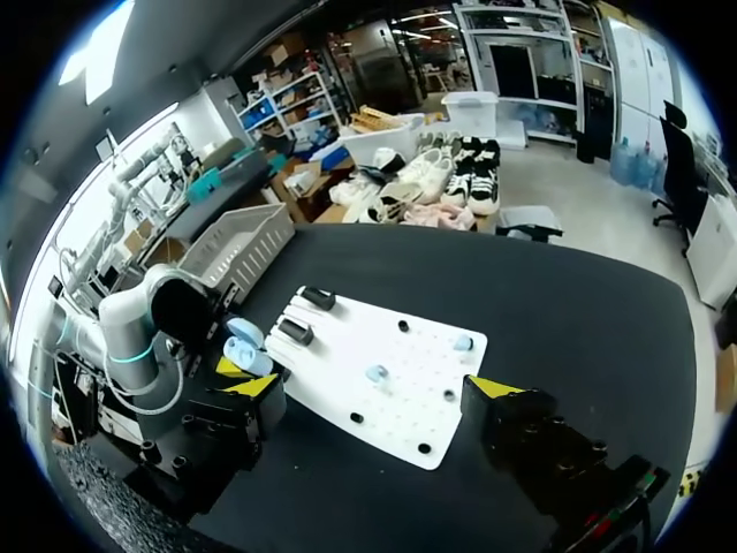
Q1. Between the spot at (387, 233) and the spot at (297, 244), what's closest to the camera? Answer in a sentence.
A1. Weighing the spot at (387, 233) against the spot at (297, 244) for camera distance, the nearer is the spot at (387, 233).

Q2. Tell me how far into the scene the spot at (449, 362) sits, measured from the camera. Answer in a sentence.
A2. The photo places the spot at (449, 362) at a depth of 0.247 m.

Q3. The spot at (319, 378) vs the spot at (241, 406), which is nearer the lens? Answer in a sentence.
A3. Looking at the spot at (319, 378) and the spot at (241, 406), what sits nearer the lens is the spot at (241, 406).

